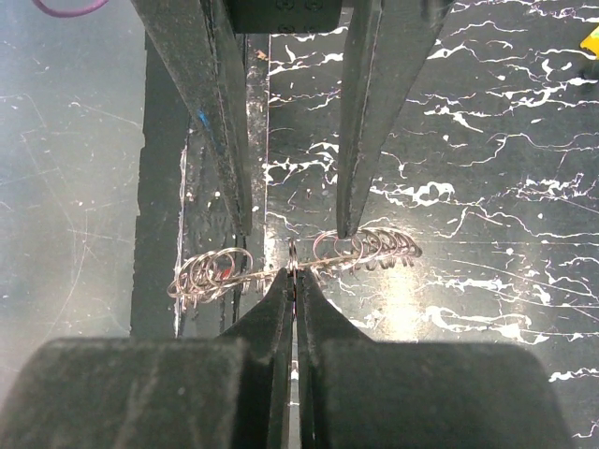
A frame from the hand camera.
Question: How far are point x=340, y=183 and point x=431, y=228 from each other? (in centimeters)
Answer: 28.8 cm.

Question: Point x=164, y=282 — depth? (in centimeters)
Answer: 41.0 cm.

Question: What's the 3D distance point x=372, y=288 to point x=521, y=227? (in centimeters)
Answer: 16.7 cm.

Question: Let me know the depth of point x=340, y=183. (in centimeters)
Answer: 12.8 cm.

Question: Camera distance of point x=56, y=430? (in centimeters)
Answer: 2.8 cm.

